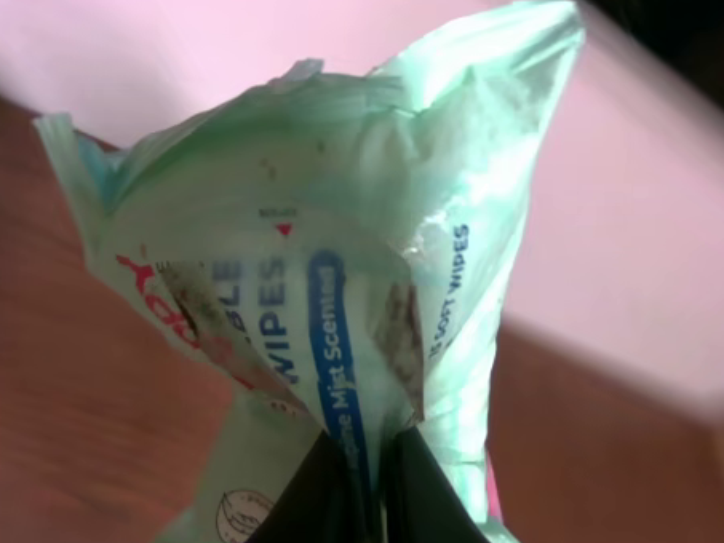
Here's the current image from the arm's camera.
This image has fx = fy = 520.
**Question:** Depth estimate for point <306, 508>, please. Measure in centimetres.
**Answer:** 6.4 centimetres

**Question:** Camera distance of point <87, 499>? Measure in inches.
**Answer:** 16.3 inches

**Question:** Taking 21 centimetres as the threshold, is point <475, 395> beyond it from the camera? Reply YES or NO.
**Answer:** NO

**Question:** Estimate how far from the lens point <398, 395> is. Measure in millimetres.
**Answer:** 86 millimetres

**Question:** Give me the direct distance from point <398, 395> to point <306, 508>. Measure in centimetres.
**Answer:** 2.7 centimetres

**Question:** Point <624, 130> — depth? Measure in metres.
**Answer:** 0.491 metres

